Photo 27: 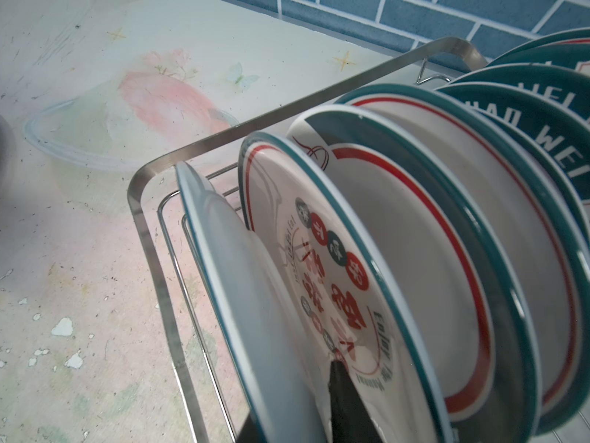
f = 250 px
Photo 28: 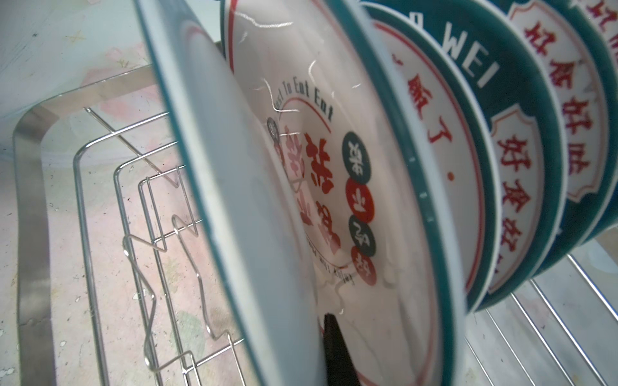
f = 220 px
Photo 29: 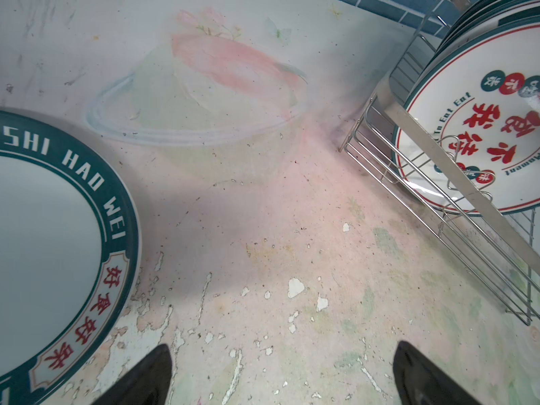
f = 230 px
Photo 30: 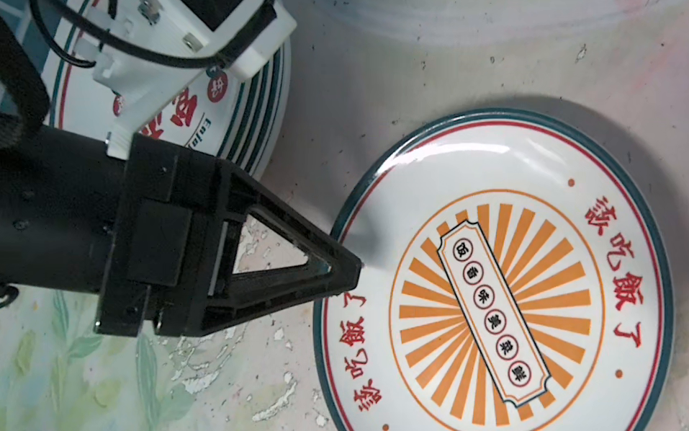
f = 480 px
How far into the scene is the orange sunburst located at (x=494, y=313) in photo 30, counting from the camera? ~21.9 cm
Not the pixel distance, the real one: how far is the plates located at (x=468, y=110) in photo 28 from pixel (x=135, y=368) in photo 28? ~30.5 cm
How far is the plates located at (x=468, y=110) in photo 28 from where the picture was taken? ~7.6 cm
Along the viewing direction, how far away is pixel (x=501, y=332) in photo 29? ~31.2 cm
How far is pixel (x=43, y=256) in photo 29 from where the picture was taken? ~18.5 cm
